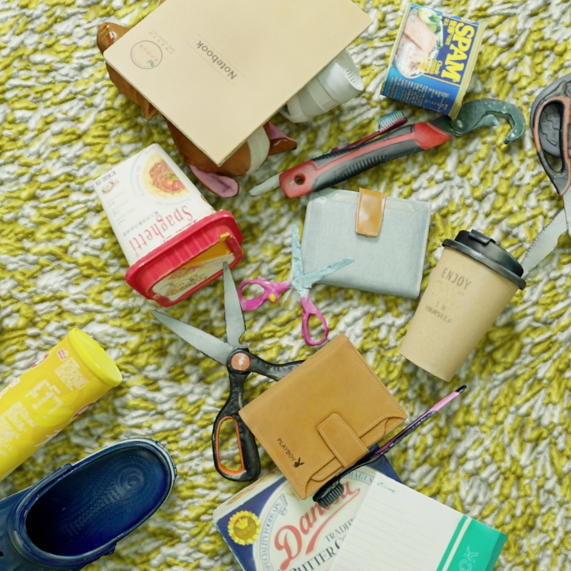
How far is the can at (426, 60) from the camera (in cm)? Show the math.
Edge pixels: (447, 13), (419, 107)
Real size parallel to the image plane: about 10.0 cm
Size in pixels = sqrt((447 - 419)^2 + (107 - 13)^2) = 98 px
Focal length: about 730 px
Distance = focal length * real size / size in pixels = 730 * 10.0 / 98 = 74.5 cm
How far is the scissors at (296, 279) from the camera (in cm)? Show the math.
Edge pixels: (237, 286), (327, 334)
Real size parallel to the image plane: about 10.4 cm
Size in pixels = sqrt((327 - 237)^2 + (334 - 286)^2) = 102 px
Distance = focal length * real size / size in pixels = 730 * 10.4 / 102 = 74.4 cm
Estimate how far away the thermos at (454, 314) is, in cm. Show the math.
Edge pixels: (499, 245), (408, 360)
Real size parallel to the image plane: about 14.7 cm
Size in pixels = sqrt((499 - 408)^2 + (360 - 245)^2) = 147 px
Distance = focal length * real size / size in pixels = 730 * 14.7 / 147 = 73.0 cm
